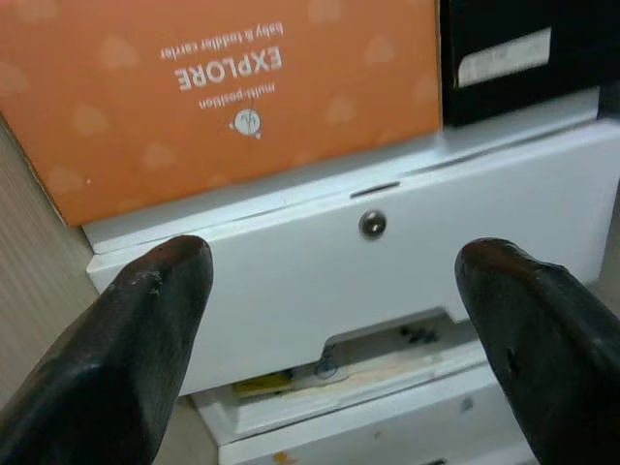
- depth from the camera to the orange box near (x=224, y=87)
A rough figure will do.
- 25 cm.
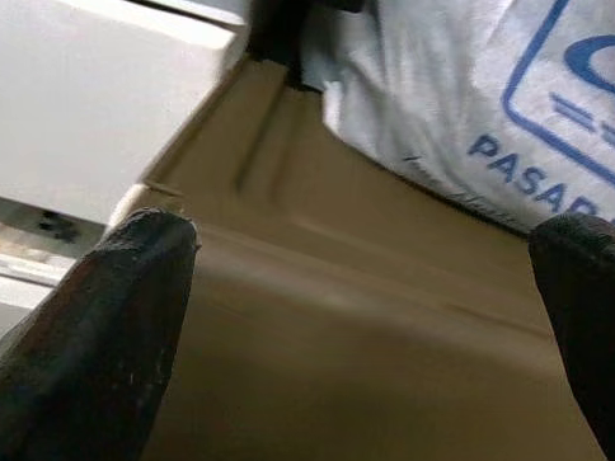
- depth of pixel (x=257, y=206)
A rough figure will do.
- 19 cm.
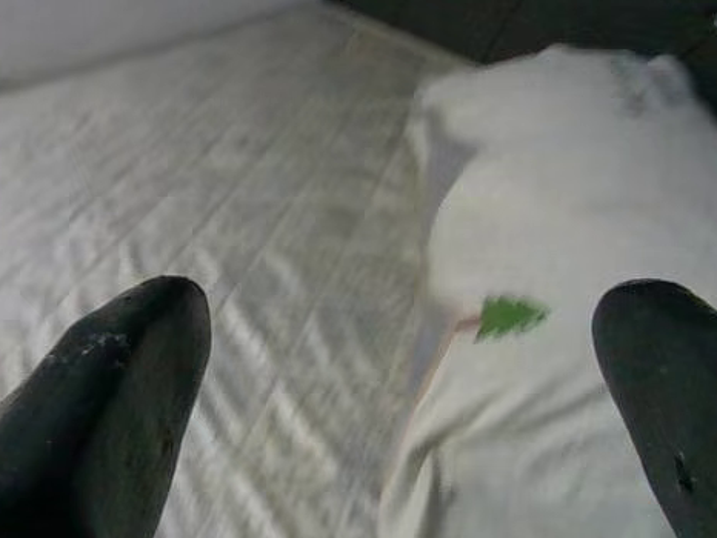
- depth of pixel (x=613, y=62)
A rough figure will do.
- 66 cm.
